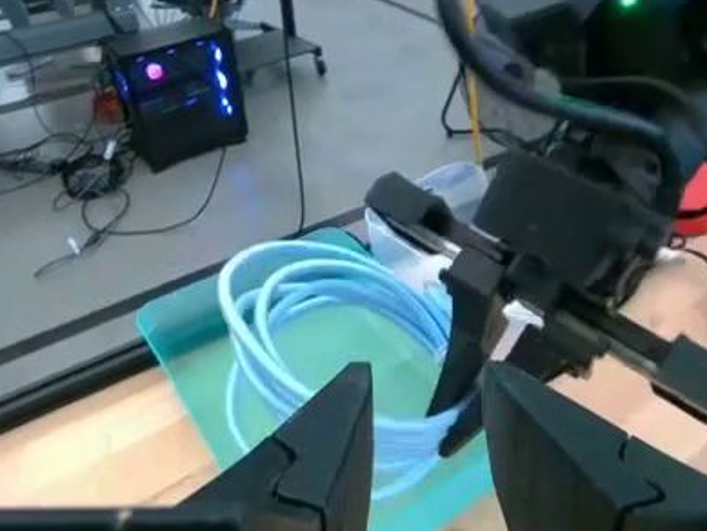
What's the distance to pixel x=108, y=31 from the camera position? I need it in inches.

~101.1 inches.

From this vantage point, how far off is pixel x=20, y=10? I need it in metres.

~2.640 metres.

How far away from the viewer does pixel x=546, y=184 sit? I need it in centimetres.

~21.2 centimetres.

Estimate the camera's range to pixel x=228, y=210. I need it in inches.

~95.1 inches.

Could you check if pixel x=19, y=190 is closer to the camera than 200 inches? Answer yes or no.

Yes.

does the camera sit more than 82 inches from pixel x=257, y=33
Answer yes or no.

Yes.

